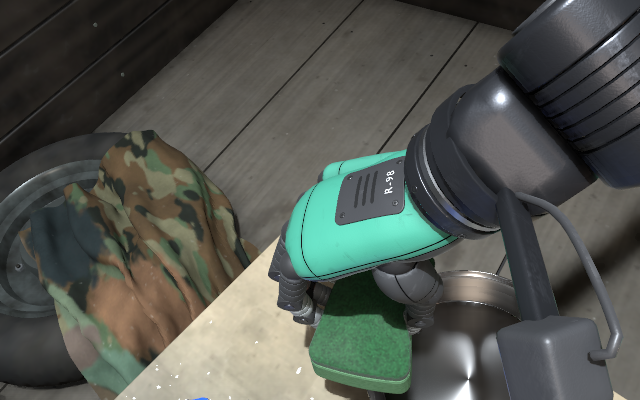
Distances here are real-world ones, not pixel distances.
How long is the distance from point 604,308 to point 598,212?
0.725 meters

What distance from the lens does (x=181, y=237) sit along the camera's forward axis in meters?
0.771

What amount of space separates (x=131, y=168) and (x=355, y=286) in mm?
597

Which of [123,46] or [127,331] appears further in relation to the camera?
[123,46]

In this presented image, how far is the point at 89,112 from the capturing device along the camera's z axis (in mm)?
1035

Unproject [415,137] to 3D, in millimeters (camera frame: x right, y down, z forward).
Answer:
(44, -29, 254)

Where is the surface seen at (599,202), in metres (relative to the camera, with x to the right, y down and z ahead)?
(0.414, 0.004, 0.816)

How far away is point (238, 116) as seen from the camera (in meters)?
1.031

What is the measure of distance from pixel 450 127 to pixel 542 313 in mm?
81

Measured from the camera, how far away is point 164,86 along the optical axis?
3.649ft

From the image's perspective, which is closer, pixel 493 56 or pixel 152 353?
pixel 152 353

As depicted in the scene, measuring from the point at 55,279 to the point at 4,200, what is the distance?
22.0cm

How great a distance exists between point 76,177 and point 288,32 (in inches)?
20.75

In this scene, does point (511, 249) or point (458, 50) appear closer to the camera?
point (511, 249)

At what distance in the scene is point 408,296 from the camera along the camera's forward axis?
0.944 ft

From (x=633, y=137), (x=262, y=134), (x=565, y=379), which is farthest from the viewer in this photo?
(x=262, y=134)

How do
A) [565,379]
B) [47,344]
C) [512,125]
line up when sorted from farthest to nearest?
[47,344]
[512,125]
[565,379]

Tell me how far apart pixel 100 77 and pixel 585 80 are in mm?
997

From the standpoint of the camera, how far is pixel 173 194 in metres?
0.817

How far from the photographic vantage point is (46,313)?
0.732 meters

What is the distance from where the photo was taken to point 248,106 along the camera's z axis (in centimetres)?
104.3

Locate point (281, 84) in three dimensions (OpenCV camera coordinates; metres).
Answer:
(-0.075, -0.224, 1.067)

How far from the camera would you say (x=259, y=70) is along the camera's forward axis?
110.1 cm
